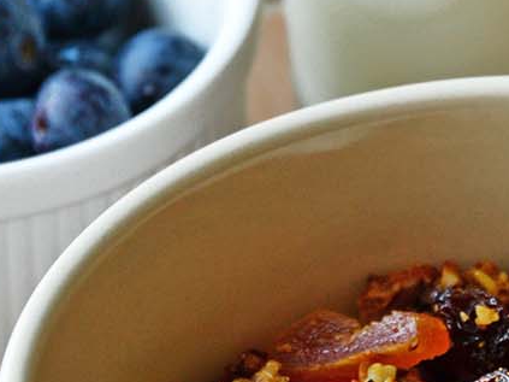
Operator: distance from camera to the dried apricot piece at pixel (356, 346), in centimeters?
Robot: 44.1cm.
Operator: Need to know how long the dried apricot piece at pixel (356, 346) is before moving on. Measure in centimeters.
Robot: 2.2cm.
